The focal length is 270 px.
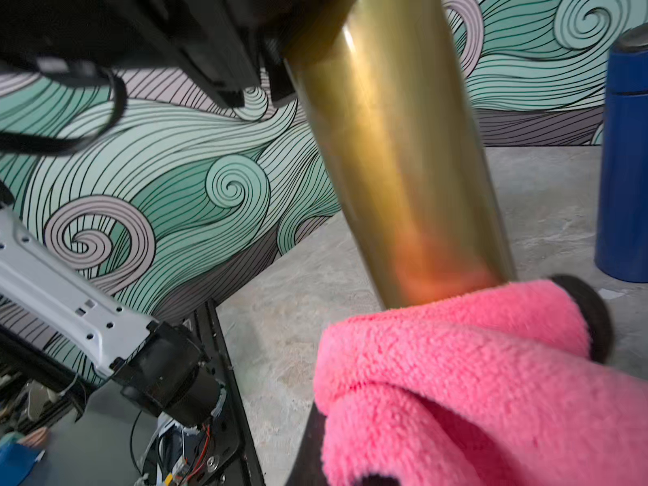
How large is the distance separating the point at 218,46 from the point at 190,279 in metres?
0.673

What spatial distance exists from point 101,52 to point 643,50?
0.333 metres

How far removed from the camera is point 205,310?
0.666 m

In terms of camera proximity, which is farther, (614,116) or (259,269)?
(259,269)

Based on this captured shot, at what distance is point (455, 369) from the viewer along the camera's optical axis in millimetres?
58

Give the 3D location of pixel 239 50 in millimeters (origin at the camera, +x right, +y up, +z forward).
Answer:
(-27, 59, 91)

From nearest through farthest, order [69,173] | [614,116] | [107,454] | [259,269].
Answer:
[614,116]
[107,454]
[69,173]
[259,269]

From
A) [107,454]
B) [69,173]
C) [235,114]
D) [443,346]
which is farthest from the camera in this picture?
[235,114]

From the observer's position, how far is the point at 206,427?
383mm

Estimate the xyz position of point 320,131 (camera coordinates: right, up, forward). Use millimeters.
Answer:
(-1, 41, 108)

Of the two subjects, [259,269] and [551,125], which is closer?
[551,125]

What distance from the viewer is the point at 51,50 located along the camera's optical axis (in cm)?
9.6

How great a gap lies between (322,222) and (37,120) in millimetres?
602

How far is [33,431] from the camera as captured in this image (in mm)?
602

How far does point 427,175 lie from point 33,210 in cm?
69.9

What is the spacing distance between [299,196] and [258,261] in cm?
20.2

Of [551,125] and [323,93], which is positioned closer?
[323,93]

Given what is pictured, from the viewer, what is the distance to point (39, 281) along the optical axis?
293 mm

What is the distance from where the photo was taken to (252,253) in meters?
0.739

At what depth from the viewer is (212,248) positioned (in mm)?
687

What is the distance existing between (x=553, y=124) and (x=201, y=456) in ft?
2.673

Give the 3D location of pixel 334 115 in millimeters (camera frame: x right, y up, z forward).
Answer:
(4, 43, 99)

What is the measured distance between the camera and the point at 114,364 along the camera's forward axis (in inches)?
12.31
